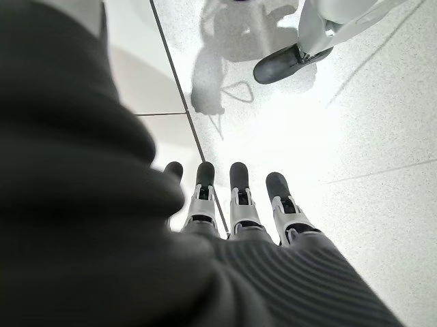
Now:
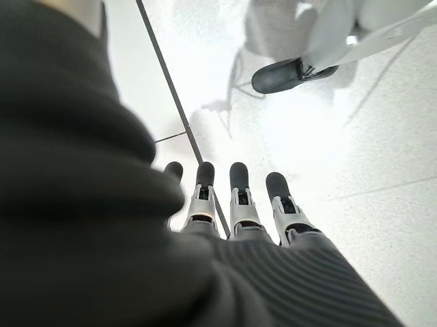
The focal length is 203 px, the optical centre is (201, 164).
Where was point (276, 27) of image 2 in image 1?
[276, 16]
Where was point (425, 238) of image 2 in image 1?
[407, 223]
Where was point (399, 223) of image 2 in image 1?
[383, 207]
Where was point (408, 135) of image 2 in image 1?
[394, 124]
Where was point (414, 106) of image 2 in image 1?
[400, 97]
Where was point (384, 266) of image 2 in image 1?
[368, 248]
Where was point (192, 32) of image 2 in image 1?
[195, 17]
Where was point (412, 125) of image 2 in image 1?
[397, 115]
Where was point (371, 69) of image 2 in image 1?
[362, 61]
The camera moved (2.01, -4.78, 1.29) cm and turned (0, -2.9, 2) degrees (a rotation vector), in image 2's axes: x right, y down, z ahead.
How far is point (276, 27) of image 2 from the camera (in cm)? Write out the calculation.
In image 1: (276, 16)
Lens distortion: small
With the camera's turn undone = (276, 16) rotated by (0, 2.9, -2) degrees = (283, 10)
Parallax in y = 10 - 27 = -17 px
Pixels from centre = 10 - 164 = -154 px
Depth = (focal length * move down - pixels from centre * move ahead) / parallax = (203 * (-4.78) - (-154) * 1.29) / (-17) = (-970.34 - (-198.66)) / (-17) = -771.68 / (-17) = 45.4 cm
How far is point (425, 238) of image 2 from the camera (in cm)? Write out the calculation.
In image 1: (407, 223)
Lens distortion: too large to triangulate
Depth ≈ 46.9 cm
